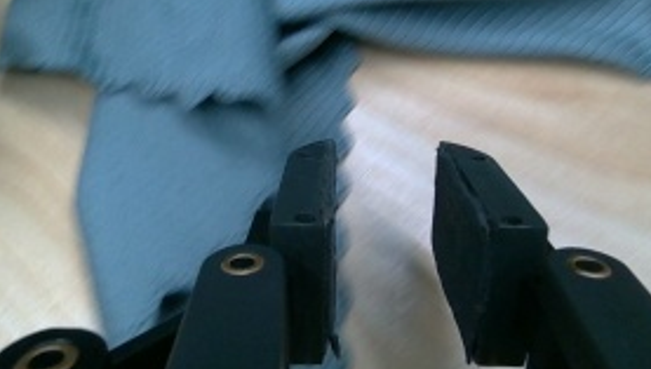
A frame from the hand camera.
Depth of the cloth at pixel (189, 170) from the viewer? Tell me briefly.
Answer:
Around 4.3 inches.
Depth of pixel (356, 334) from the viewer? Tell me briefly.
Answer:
Around 4.3 inches.
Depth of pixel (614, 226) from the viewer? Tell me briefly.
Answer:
Around 4.6 inches.
